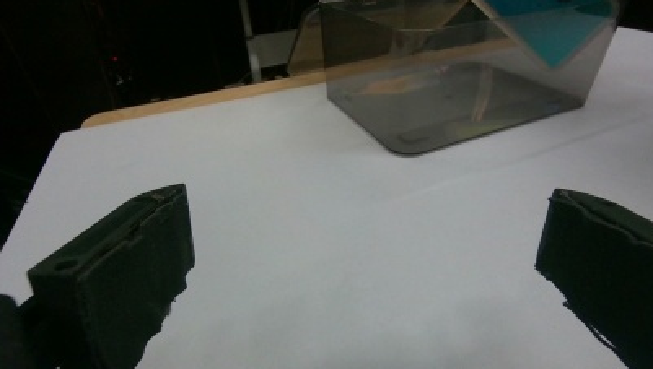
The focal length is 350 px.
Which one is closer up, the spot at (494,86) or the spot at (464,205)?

spot at (464,205)

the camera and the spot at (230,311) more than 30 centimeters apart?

no

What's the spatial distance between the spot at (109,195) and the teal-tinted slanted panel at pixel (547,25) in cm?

36.4

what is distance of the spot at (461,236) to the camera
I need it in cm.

21.5

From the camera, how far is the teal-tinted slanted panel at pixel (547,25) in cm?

26.9

